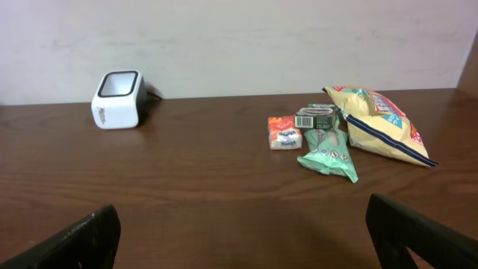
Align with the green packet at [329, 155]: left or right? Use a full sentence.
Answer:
In this image, the green packet at [329, 155] sits on the gripper's right.
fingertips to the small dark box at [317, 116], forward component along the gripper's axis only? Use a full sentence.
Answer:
Depth-wise, along the approach, the small dark box at [317, 116] lies in front of the fingers by 0.301 meters.
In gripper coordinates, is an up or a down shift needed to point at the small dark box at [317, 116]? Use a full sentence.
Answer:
To aim directly at the small dark box at [317, 116], the end effector must shift, in its own frame, down.
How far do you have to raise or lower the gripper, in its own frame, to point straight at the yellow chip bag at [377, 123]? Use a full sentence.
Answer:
The TCP, moving up or down in gripper coordinates to center on the yellow chip bag at [377, 123], needs to go 0.062 meters down.
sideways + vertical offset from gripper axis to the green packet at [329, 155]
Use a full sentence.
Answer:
The alignment correction needed for the green packet at [329, 155] in the end effector's frame is 0.129 meters right and 0.099 meters down.
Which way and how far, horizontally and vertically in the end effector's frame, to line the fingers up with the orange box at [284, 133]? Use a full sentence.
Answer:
The in-plane displacement from the gripper axis to the orange box at [284, 133] amounts to 0.079 meters right and 0.098 meters down.
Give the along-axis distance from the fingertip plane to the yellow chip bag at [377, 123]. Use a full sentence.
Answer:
Ignoring sideways offset, the yellow chip bag at [377, 123] is ahead of the fingertips along the approach axis by 0.255 meters.
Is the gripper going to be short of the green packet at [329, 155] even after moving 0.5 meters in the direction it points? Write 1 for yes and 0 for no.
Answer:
0
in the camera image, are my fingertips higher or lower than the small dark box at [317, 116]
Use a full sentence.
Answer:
The fingertips are lower in the camera image.
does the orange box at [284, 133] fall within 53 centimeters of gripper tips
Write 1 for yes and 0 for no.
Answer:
1
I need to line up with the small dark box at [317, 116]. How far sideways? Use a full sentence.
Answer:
Measured sideways from the fingers, the position of the small dark box at [317, 116] is 0.130 meters right.
